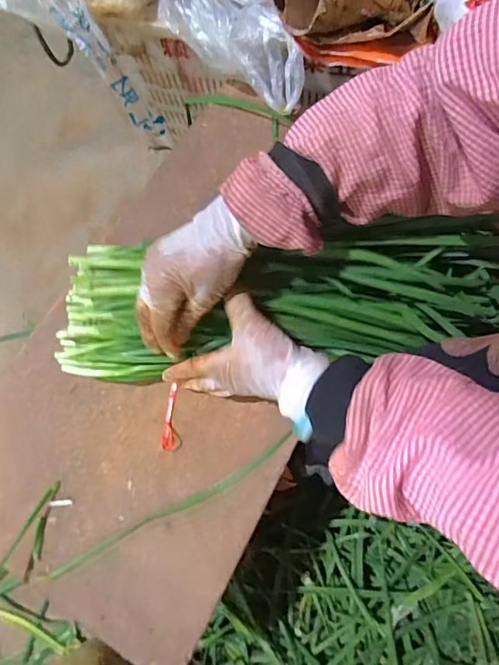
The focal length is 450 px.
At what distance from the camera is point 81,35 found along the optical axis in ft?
1.693

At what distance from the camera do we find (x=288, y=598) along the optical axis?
0.596 metres

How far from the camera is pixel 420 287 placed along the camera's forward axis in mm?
412

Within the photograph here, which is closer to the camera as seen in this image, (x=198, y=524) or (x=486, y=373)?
(x=486, y=373)

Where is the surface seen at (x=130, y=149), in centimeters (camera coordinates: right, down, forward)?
(-24.3, -38.2, 88.6)

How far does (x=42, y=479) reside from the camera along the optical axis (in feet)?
1.503

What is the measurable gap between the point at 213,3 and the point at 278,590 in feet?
2.298

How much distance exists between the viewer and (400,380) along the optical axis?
30.1cm

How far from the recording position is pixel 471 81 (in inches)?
10.34

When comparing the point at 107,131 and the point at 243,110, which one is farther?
the point at 107,131

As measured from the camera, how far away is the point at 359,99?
30.5 centimetres

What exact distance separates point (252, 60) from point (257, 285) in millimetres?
304

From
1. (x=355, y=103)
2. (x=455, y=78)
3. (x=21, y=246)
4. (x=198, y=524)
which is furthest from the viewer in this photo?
(x=21, y=246)

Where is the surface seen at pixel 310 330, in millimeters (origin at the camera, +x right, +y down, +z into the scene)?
(58, -5, 416)

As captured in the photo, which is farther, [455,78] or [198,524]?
[198,524]

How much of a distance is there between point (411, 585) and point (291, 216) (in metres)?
0.491

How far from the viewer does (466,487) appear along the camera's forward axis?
10.09 inches

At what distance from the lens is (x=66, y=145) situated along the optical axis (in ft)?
2.932

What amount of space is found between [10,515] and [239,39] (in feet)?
1.874

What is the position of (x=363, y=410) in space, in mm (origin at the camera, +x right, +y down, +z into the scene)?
(75, 47, 294)

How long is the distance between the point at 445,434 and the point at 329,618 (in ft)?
1.392

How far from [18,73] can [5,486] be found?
914 millimetres

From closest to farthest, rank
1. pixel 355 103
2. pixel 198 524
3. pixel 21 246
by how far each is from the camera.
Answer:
pixel 355 103 → pixel 198 524 → pixel 21 246
